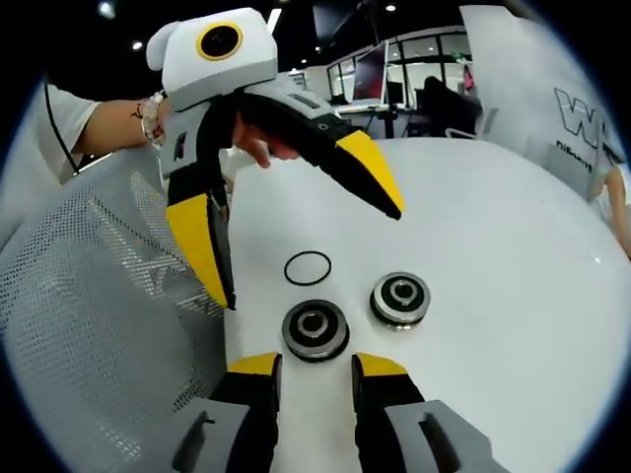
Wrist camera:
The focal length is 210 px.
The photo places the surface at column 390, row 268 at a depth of 174 mm.
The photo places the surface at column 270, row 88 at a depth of 101 mm.
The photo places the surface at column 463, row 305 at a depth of 133 mm.
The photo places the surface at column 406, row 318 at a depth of 117 mm.
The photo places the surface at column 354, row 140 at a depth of 98 mm.
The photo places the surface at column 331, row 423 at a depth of 90 mm.
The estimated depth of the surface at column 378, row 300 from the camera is 131 mm.
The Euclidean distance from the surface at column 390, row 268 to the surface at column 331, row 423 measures 131 mm.
